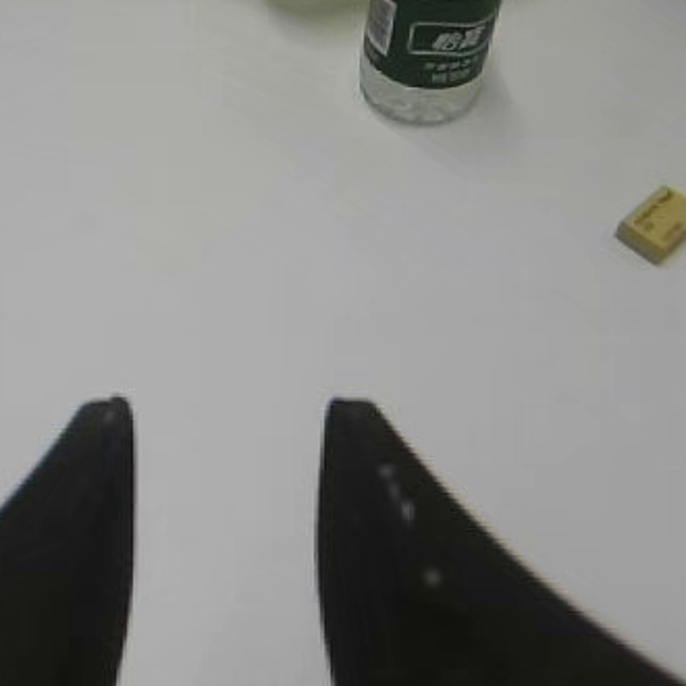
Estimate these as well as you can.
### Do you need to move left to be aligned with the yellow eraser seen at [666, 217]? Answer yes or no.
No

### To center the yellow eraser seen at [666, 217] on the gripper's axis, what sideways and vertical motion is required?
Right by 19.3 cm, down by 8.8 cm

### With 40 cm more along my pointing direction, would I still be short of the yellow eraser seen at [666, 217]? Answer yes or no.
No

